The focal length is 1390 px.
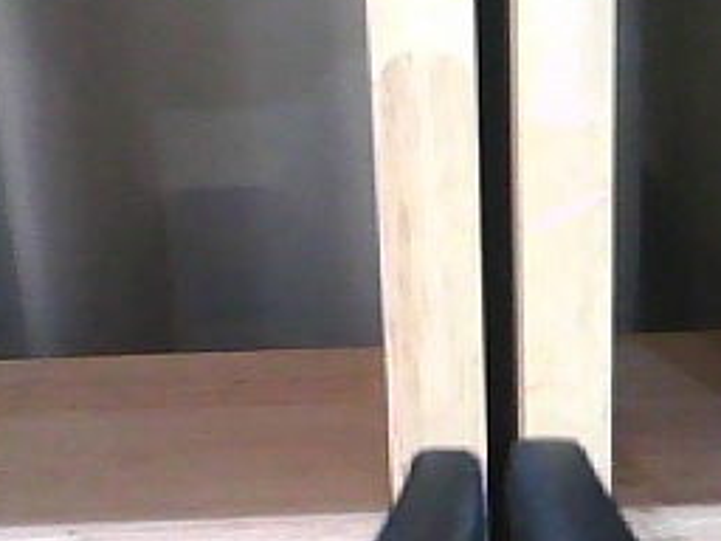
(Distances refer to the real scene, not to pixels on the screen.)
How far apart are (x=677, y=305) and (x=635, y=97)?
3.90 inches

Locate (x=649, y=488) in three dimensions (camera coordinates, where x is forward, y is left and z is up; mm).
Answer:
(463, -96, -73)

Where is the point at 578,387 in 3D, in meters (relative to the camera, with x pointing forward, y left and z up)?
(0.198, -0.031, -0.017)

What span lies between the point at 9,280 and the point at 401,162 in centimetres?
50.7

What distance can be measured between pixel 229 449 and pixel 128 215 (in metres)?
0.176

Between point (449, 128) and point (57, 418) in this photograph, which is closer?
point (449, 128)

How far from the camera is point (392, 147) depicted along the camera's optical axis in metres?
0.180

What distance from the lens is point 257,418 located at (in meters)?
0.534

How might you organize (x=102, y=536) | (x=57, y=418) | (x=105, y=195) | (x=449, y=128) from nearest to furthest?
(x=449, y=128) → (x=102, y=536) → (x=57, y=418) → (x=105, y=195)

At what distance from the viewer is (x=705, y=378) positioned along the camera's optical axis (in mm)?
533

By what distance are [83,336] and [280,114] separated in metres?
0.138

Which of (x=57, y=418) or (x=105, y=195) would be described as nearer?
(x=57, y=418)

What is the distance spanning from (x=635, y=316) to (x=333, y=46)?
0.602 ft

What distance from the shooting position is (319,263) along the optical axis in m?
0.654

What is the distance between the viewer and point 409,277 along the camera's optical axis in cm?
18.7

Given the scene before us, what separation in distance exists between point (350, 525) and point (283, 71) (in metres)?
0.242

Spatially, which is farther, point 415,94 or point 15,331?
point 15,331

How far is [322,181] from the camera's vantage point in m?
0.642

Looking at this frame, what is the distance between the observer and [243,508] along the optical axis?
1.555 feet

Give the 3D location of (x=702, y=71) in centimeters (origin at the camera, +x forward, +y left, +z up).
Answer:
(59.8, -15.0, 8.7)

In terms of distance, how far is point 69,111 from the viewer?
634 millimetres

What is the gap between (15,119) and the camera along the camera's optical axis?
2.062ft

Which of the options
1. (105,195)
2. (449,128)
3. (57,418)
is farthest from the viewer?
(105,195)
